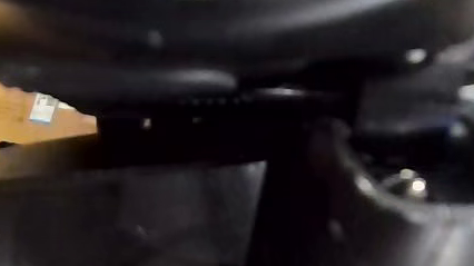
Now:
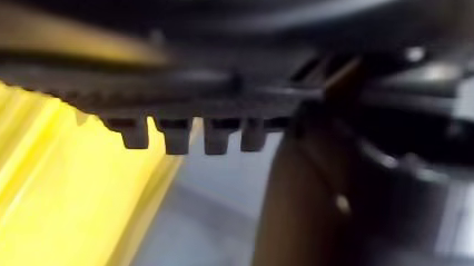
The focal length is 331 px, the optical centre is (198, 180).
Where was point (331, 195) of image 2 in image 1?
on the gripper
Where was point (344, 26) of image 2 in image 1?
on the gripper
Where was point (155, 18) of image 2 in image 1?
on the gripper
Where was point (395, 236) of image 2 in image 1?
on the gripper
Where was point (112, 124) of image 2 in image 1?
on the gripper
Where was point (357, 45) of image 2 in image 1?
on the gripper
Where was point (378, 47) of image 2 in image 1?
on the gripper
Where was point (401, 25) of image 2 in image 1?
on the gripper
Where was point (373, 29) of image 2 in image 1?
on the gripper
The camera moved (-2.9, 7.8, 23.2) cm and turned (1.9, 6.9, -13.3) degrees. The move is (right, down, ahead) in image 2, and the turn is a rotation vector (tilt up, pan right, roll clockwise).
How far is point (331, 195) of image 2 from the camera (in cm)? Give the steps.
Same point in image 1: it moves with the camera, so can't triangulate
Depth ≈ 4.7 cm
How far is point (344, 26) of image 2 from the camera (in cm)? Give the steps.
Same point in image 1: it moves with the camera, so can't triangulate
Depth ≈ 4.5 cm
